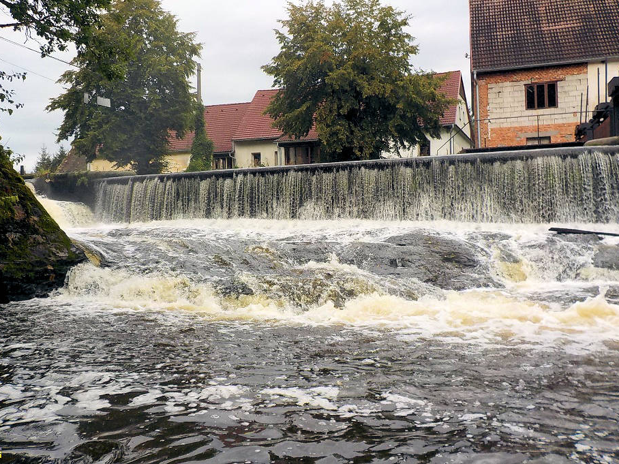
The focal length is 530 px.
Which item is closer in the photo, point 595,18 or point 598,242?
point 598,242

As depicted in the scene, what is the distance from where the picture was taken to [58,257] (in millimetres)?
8934

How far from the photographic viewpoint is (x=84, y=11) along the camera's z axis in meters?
8.17

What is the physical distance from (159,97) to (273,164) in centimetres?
749

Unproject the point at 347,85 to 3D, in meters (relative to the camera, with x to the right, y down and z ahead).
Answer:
(1.44, -5.57, 20.23)

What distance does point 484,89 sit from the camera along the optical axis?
2385 cm

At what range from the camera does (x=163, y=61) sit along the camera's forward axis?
26639 millimetres

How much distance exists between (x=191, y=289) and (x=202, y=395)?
4932 mm

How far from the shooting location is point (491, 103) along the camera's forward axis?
2377 centimetres

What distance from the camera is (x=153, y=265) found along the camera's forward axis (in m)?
9.53

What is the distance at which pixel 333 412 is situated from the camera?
344 cm

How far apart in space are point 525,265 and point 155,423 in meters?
8.24

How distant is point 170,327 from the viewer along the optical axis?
6.45 m

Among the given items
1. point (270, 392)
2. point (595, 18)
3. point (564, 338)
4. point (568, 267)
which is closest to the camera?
point (270, 392)

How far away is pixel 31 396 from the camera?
3770 millimetres

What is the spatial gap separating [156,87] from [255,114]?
755 centimetres

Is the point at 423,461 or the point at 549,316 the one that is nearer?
the point at 423,461

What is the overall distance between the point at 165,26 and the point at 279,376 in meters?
27.1

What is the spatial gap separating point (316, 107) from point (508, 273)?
1364 cm

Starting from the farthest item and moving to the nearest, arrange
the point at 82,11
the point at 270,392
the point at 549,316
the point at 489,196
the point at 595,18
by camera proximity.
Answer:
the point at 595,18 → the point at 489,196 → the point at 82,11 → the point at 549,316 → the point at 270,392

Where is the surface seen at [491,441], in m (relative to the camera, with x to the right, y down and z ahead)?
(1.01, 1.16, 2.95)

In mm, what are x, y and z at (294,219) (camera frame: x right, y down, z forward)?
(-459, -367, 15889)
